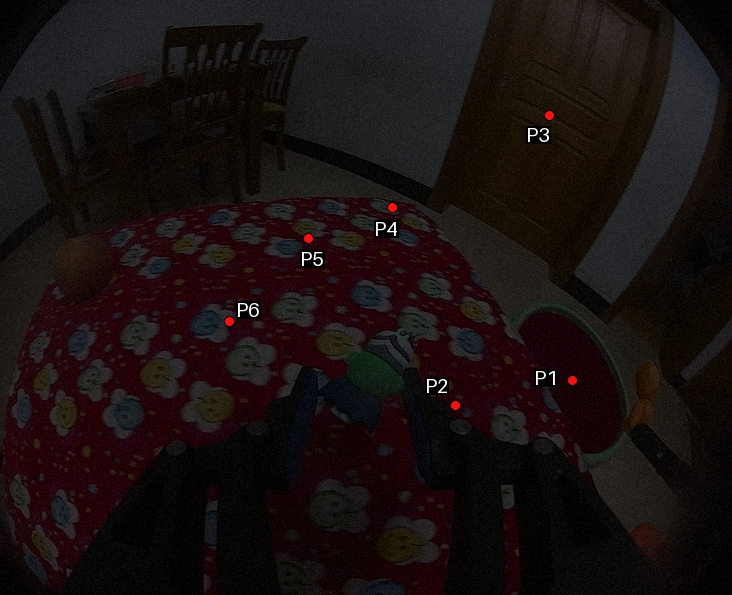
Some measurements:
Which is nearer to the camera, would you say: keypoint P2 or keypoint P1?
I'd say keypoint P2.
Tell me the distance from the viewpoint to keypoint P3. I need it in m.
Estimated at 1.051m.
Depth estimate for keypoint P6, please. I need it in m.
0.214m, roughly.
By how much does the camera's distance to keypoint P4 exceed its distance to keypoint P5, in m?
Roughly 0.086m farther from the camera.
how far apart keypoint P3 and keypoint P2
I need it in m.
I get 1.722m.
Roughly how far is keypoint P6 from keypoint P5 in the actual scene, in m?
0.136m or so.
